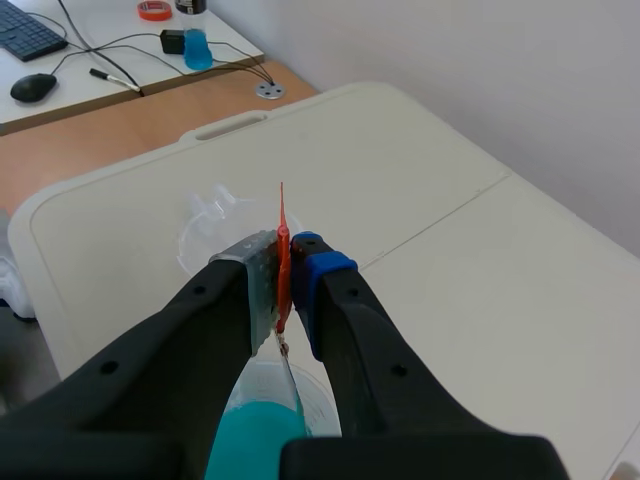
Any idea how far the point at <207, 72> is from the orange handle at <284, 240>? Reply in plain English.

roughly 1018 mm

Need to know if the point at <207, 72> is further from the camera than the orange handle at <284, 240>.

yes

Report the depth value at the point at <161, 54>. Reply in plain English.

The camera is 1020 mm from the point at <161, 54>.

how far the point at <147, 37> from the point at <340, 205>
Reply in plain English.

The distance is about 946 mm.

